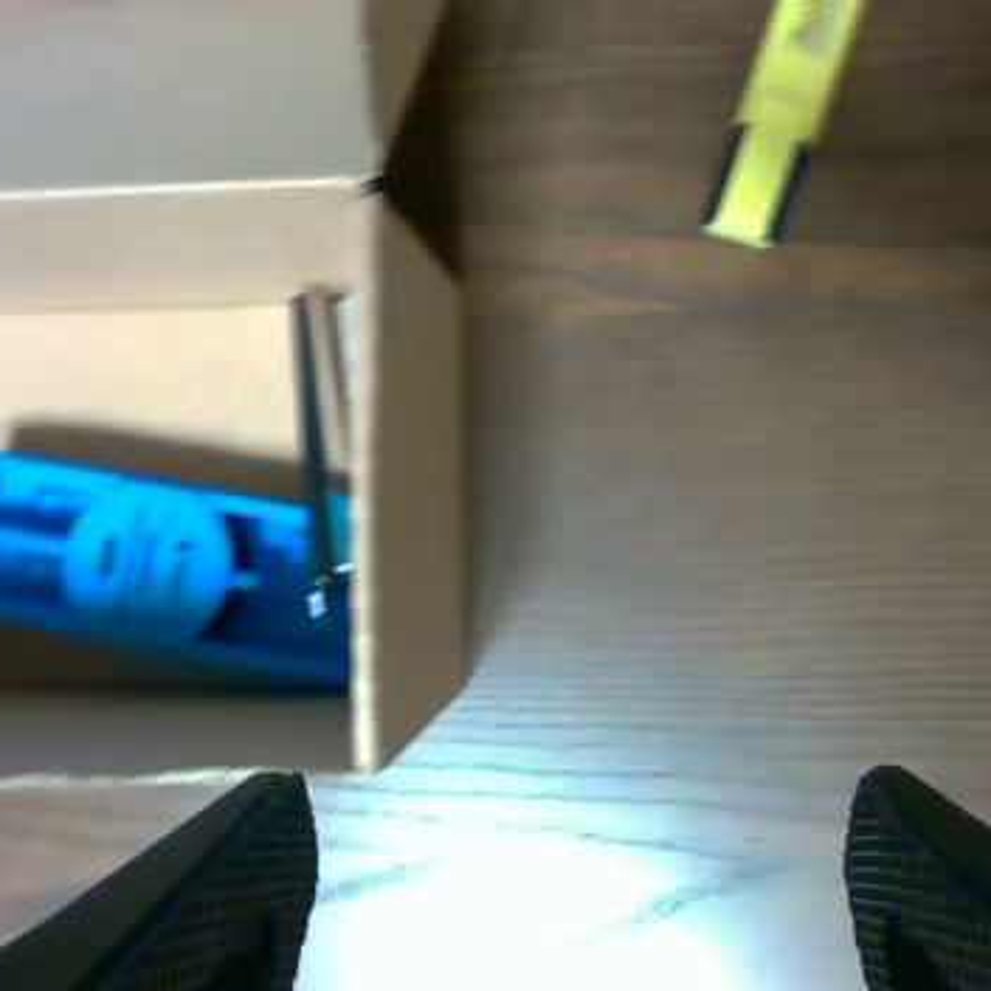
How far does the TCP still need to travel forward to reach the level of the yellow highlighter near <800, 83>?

238 mm ahead.

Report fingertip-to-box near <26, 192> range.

I'd put it at 204 mm.

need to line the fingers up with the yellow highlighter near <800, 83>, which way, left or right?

The answer is right.

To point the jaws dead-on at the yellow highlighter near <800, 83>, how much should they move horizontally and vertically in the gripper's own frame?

Move the gripper 67 mm right and 73 mm up.

